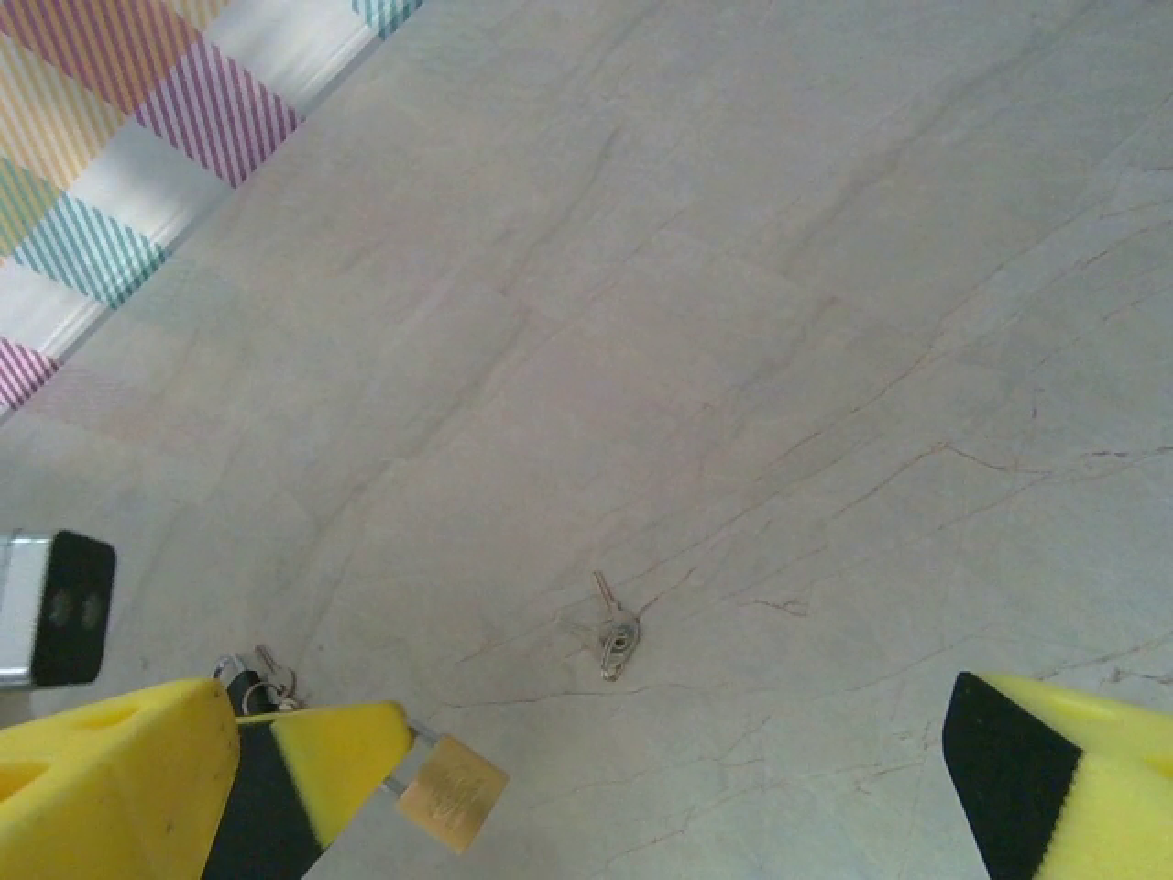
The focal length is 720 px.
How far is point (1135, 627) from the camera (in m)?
0.173
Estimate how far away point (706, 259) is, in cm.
28.3
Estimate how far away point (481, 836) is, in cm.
25.3
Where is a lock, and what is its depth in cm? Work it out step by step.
Location: (449, 787)
Endpoints: (417, 768), (486, 816)
Span in the image = sqrt((486 - 417)^2 + (816 - 768)^2) = 84 px
Actual span: about 2.4 cm
Distance from the camera = focal length * actual span / span in the image = 720 * 2.4 / 84 = 20.6 cm
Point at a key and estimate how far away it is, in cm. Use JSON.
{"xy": [614, 637], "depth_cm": 25.0}
